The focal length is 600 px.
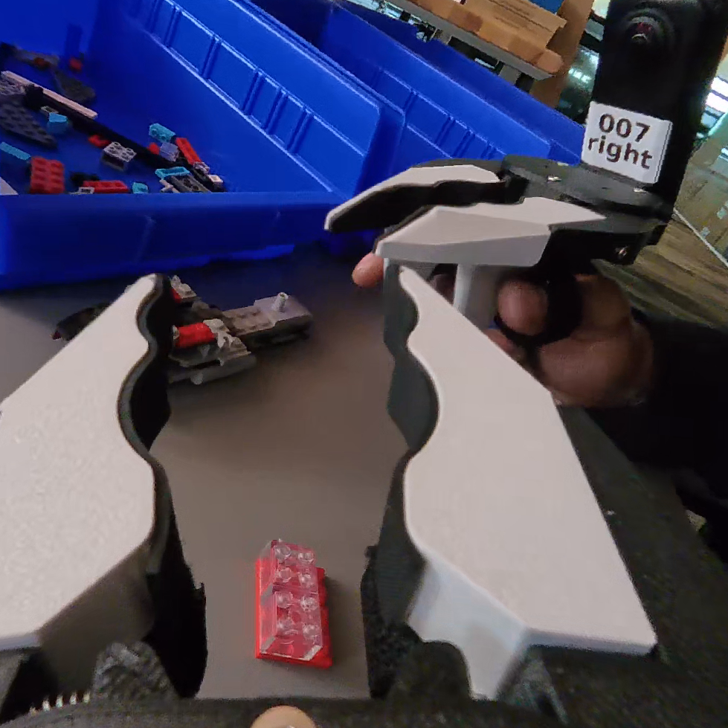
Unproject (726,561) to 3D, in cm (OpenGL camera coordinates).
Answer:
(21.7, -12.0, -41.1)

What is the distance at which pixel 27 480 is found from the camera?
75 millimetres

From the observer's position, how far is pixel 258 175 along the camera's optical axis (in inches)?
14.63

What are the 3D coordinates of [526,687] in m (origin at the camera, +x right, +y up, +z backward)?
(0.016, -0.033, -0.067)

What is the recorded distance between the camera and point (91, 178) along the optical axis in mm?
313

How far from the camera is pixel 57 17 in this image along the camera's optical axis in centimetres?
40.6

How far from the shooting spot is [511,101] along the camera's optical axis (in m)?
0.715

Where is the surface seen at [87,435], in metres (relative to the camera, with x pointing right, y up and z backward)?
(-0.041, -0.010, -0.083)

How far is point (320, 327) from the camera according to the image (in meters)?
0.328

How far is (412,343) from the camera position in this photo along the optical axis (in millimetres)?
108

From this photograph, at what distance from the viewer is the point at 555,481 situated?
8.5cm

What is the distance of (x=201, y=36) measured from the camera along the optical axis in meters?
0.377
